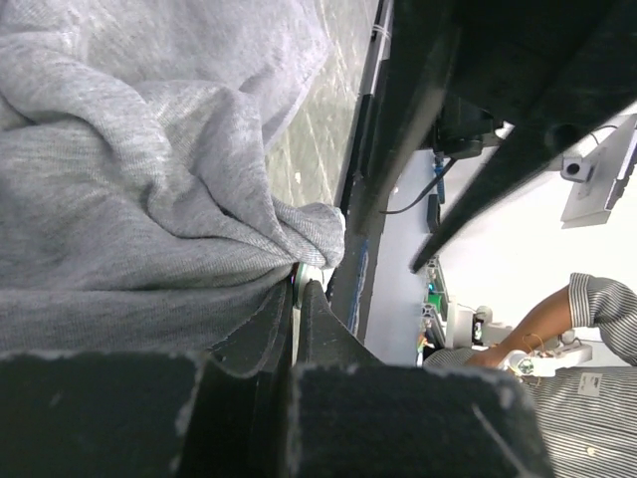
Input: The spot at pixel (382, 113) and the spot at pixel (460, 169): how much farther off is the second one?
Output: about 101.2 cm
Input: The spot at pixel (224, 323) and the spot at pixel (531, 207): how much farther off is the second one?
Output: about 102.1 cm
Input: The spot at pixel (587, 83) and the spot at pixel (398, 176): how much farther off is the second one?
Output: about 6.1 cm
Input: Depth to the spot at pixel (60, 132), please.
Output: about 11.3 cm
